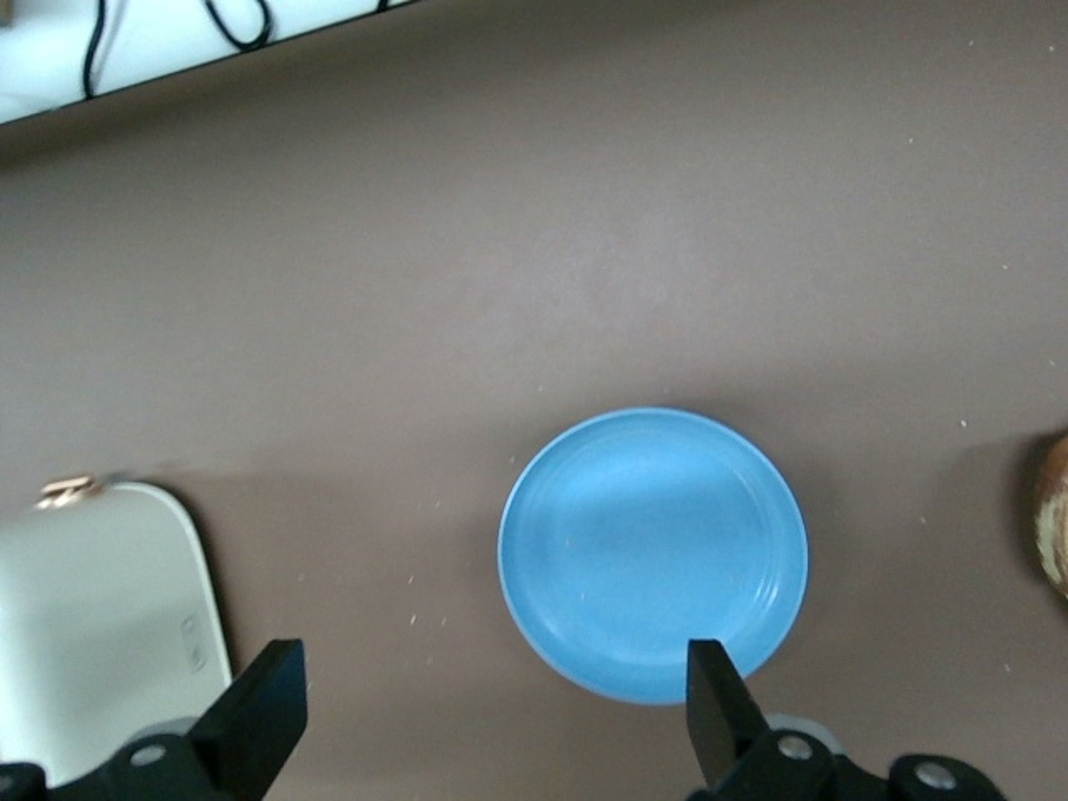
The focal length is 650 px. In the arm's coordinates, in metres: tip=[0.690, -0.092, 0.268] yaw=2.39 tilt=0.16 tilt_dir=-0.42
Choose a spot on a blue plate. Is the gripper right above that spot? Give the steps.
Blue plate: at (654, 529)
Where the gripper would land: (586, 445)
Offset right in the image ~ 0.045 m
Offset up in the image ~ -0.058 m
Image right, in the arm's axes = (cos(yaw), sin(yaw)) = (cos(2.39), sin(2.39)) = (-0.731, 0.683)
Image up, in the arm's axes = (-sin(yaw), cos(yaw)) = (-0.683, -0.731)
Move = offset right * image right + offset up * image up = 0.045 * (-0.731, 0.683) + (-0.058) * (-0.683, -0.731) = (0.007, 0.073) m
New position = tip + move = (0.690, -0.092) + (0.007, 0.073) = (0.697, -0.019) m
Length of the move = sqrt(0.007**2 + 0.073**2) = 0.073 m
Lined up (within 0.02 m)? 0.073 >= 0.02, so no
